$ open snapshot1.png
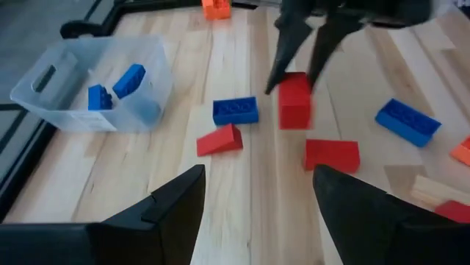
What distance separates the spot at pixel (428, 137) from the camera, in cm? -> 28.1 cm
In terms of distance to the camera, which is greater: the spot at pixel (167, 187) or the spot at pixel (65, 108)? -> the spot at pixel (65, 108)
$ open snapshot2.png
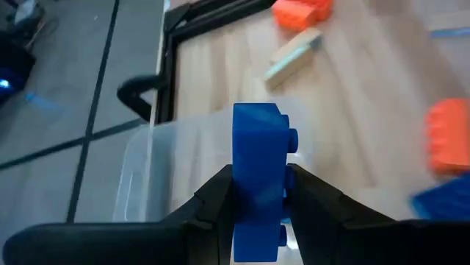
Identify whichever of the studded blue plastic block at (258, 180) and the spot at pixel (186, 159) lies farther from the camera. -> the spot at pixel (186, 159)
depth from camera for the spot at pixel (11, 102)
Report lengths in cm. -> 245.1 cm
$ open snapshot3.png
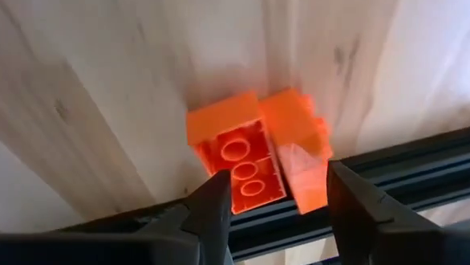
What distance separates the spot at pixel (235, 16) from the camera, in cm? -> 9.6 cm
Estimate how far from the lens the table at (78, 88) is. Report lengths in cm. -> 10.2 cm
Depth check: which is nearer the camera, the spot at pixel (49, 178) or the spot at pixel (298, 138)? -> the spot at pixel (298, 138)
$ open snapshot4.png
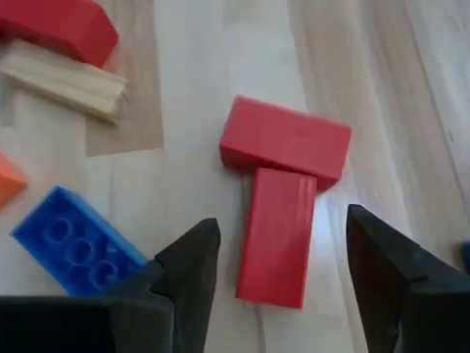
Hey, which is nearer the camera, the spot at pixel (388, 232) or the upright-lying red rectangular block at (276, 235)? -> the spot at pixel (388, 232)
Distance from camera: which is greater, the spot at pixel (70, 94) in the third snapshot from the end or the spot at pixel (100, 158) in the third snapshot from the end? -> the spot at pixel (70, 94) in the third snapshot from the end
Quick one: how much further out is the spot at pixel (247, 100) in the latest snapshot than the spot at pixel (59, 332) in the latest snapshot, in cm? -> 12.0 cm
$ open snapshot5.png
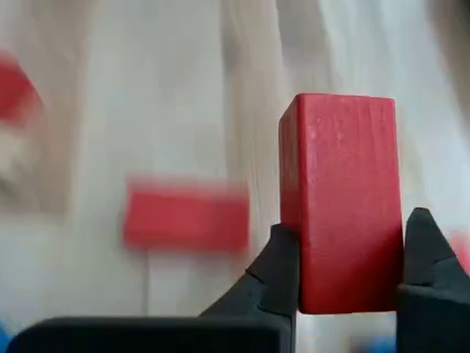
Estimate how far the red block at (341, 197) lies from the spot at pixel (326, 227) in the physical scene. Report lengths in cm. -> 1.0 cm
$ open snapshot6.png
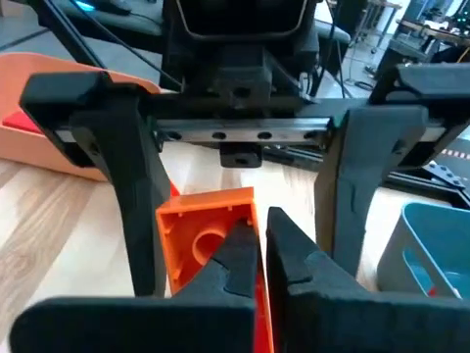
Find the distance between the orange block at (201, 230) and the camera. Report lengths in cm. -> 10.6 cm
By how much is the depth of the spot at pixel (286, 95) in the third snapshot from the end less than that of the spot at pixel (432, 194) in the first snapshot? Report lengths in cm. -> 5.9 cm
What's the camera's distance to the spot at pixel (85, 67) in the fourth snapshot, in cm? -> 18.4 cm
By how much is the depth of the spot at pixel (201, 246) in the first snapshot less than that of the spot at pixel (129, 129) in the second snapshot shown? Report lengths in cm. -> 136.2 cm
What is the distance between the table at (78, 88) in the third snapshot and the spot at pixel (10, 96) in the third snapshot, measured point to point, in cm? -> 2.4 cm
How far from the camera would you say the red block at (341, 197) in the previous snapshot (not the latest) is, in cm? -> 9.7 cm
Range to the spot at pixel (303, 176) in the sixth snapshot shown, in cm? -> 47.4 cm
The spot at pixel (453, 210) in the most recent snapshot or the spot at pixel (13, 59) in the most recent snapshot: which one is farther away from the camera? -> the spot at pixel (13, 59) in the most recent snapshot
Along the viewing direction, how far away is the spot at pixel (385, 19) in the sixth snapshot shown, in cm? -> 391.1 cm
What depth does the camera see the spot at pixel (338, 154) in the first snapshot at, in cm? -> 27.5 cm
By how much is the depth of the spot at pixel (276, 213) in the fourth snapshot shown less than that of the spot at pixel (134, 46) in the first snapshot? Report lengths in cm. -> 25.0 cm
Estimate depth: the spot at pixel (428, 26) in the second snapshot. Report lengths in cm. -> 27.8 cm
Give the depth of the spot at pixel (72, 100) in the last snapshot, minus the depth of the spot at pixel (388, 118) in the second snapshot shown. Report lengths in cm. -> -13.3 cm
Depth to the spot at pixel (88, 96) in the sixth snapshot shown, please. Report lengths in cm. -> 12.1 cm
